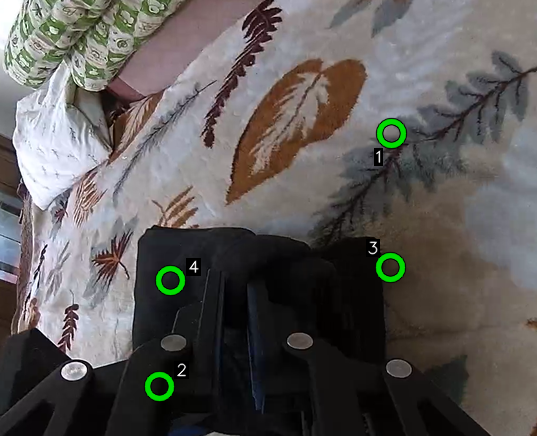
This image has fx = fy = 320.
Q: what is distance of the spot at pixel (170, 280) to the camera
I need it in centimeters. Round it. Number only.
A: 20
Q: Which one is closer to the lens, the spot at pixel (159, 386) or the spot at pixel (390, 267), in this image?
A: spot at pixel (159, 386)
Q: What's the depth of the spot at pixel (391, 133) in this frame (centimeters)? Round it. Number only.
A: 20
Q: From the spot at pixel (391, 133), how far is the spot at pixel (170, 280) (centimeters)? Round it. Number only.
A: 18
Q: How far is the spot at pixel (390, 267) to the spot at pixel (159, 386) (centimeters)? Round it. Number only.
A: 15
